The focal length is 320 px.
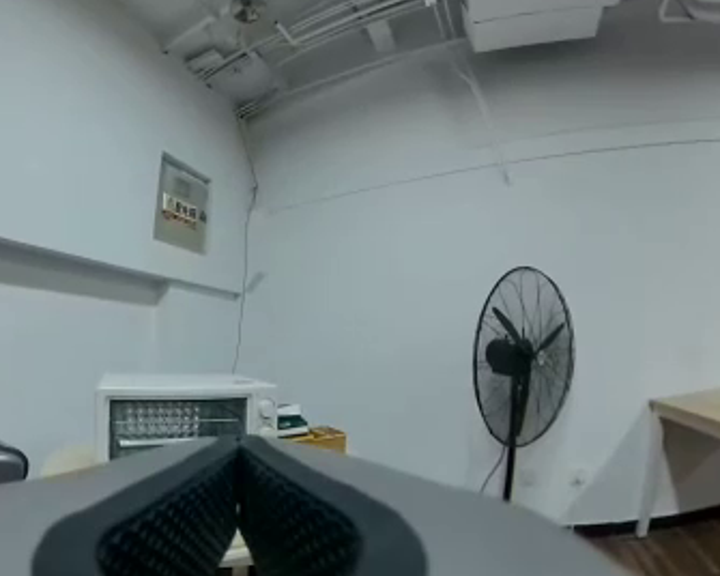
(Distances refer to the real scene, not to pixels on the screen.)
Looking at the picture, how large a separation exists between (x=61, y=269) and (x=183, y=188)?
37.32 inches

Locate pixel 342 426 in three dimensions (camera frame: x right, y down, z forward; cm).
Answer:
(-7.5, 87.6, 202.7)

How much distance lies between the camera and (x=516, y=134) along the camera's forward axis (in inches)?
78.03

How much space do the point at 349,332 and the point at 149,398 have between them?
1.585 m

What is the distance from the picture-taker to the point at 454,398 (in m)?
1.893

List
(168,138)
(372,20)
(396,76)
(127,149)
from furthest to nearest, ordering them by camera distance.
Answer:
(396,76) → (372,20) → (168,138) → (127,149)

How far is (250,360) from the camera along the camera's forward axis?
223.6cm

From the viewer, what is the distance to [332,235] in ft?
7.355

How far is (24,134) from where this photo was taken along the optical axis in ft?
2.518

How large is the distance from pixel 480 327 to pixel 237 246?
1703 mm

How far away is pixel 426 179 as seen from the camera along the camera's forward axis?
211.2 cm

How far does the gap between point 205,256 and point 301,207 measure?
811 mm

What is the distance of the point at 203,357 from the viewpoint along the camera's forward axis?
6.163 ft

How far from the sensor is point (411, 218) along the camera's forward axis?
2112mm

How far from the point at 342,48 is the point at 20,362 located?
9.772 feet

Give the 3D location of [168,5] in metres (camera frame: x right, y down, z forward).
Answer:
(-1.019, -1.795, 1.369)

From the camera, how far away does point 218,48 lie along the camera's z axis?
1808mm

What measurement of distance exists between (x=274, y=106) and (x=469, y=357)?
2.421 metres

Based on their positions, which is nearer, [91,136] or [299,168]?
[91,136]

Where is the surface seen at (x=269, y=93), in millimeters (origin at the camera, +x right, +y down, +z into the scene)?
(-647, -1617, 2371)

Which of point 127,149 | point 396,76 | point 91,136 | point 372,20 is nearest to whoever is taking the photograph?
point 91,136

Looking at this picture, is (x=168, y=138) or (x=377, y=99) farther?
(x=377, y=99)

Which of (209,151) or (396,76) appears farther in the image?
(396,76)
